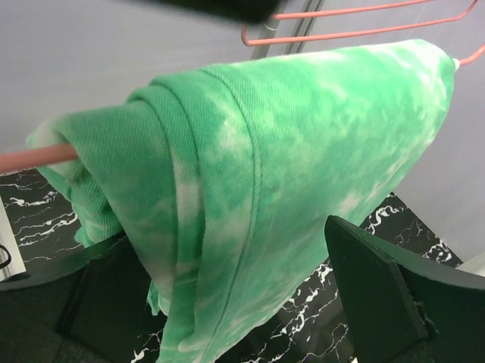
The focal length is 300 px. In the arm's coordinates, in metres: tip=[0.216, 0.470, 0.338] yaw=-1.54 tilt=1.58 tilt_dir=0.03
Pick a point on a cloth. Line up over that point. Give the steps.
Cloth: at (223, 165)
Going straight down, the gripper lands at: (241, 223)
Offset right in the picture ≈ -0.021 m
Offset up in the picture ≈ -0.021 m (as if seen from straight overhead; perspective puts the point's pixel above the landing spot)
Picture right, in the arm's axes = (cos(yaw), sin(yaw)) = (cos(-1.54), sin(-1.54)) = (0.031, -1.000)
Picture up, in the arm's axes = (-sin(yaw), cos(yaw)) = (1.000, 0.031)
Move = offset right × picture right + offset up × picture up = -0.021 × (0.031, -1.000) + (-0.021) × (1.000, 0.031) = (-0.022, 0.020) m
Goal = tip + move = (0.216, 0.470) + (-0.022, 0.020) = (0.194, 0.490) m
Distance to move = √((-0.022)² + 0.020²) = 0.030 m
Lined up to begin with (within 0.02 m)? 0.030 ≥ 0.02, so no
